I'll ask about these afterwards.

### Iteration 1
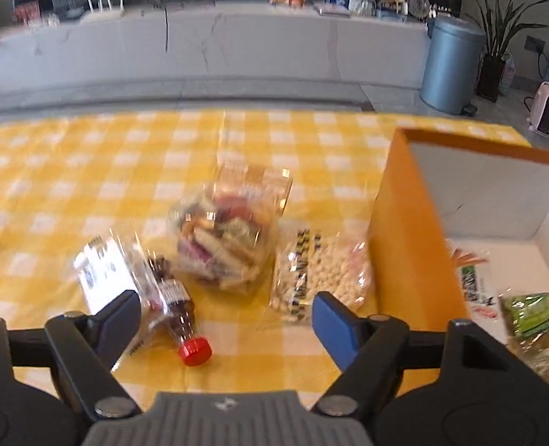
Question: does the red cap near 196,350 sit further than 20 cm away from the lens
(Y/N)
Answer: Y

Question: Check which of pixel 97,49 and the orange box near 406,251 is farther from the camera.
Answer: pixel 97,49

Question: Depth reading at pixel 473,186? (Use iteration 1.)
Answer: roughly 31.7 cm


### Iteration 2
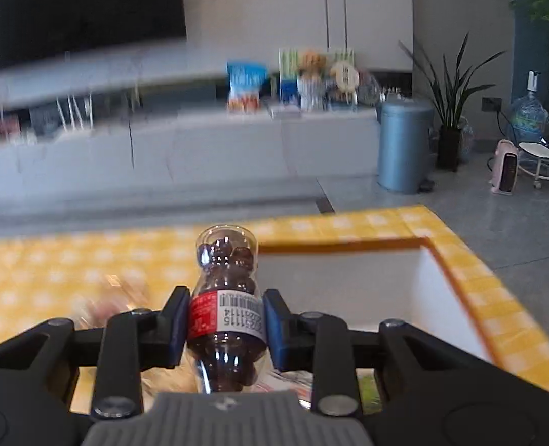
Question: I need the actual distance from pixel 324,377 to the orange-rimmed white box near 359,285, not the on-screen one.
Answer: roughly 33.8 cm

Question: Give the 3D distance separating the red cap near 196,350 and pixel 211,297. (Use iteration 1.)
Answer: roughly 6.0 cm


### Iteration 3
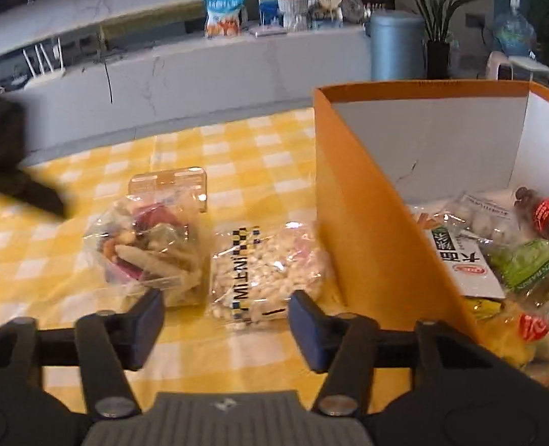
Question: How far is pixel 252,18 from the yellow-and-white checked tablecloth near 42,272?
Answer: roughly 169.9 cm

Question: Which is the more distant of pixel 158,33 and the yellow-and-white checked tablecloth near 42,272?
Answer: pixel 158,33

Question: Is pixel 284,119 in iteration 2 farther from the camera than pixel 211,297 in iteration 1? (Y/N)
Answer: Y

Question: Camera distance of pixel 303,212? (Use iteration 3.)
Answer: roughly 33.0 cm

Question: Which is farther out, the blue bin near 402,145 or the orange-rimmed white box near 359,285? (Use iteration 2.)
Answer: the blue bin

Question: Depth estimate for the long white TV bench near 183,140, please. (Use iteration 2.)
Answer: roughly 166.1 cm

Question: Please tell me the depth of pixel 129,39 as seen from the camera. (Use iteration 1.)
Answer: roughly 141.1 cm

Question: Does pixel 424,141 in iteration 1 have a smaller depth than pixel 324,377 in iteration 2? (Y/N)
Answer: N

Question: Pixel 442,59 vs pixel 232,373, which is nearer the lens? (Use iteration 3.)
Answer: pixel 232,373

